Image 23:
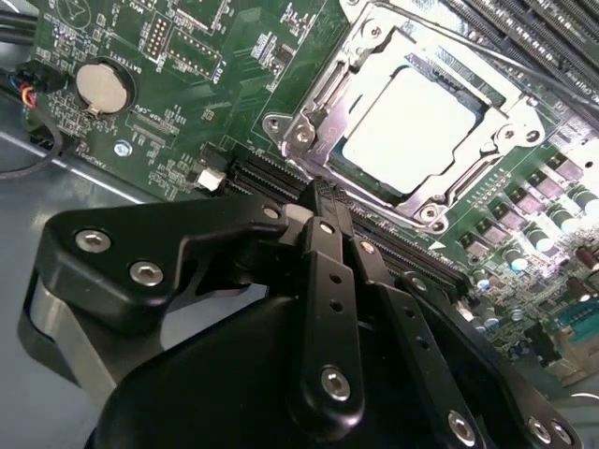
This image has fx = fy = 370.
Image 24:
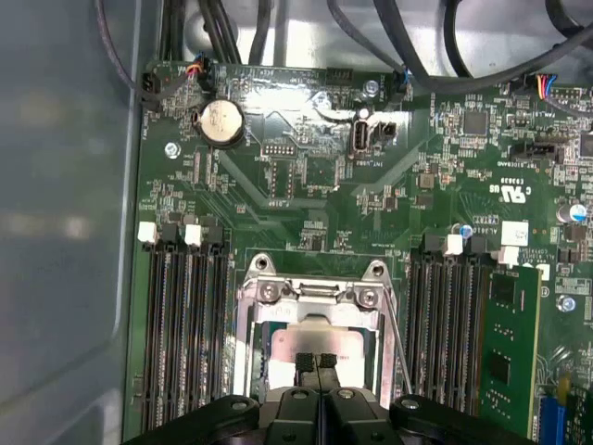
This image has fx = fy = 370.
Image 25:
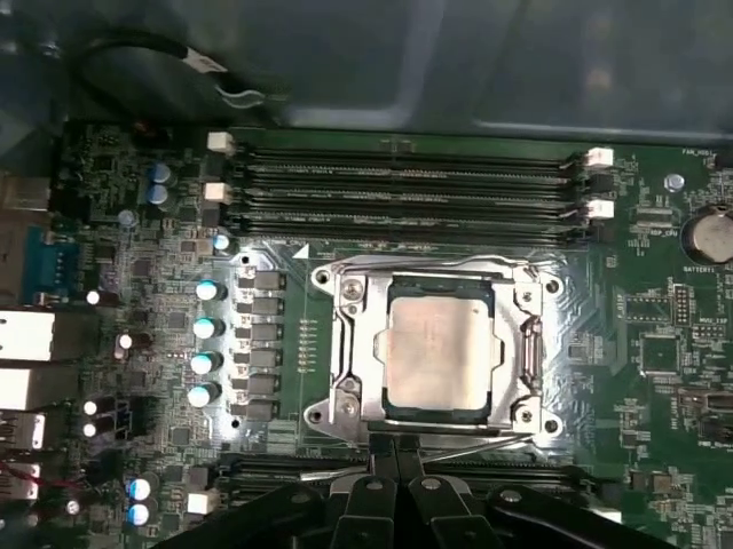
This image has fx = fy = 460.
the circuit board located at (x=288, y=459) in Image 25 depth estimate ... 0.178 meters
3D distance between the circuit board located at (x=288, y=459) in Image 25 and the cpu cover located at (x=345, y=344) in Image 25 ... 0.050 meters
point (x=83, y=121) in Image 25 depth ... 0.192 meters
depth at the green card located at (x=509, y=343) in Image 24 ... 0.154 meters
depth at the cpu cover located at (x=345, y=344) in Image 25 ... 0.179 meters
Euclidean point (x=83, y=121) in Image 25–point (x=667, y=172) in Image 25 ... 0.249 meters
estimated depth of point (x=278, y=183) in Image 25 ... 0.186 meters
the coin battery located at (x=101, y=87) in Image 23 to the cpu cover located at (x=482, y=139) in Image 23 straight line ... 0.155 meters
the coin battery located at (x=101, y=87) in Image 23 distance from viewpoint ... 0.146 meters
